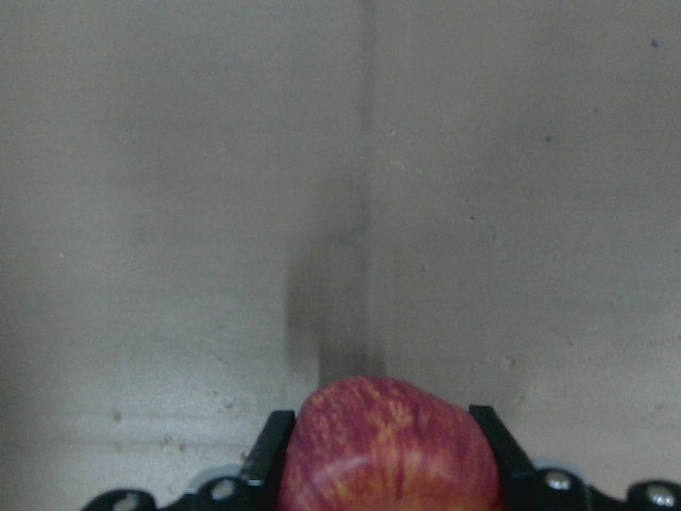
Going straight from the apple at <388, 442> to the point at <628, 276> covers 11 centimetres.
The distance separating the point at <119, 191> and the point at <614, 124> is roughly 17 centimetres.
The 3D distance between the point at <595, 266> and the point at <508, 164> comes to 5 centimetres.
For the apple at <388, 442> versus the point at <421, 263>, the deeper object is the point at <421, 263>.
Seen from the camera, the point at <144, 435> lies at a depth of 18 centimetres.
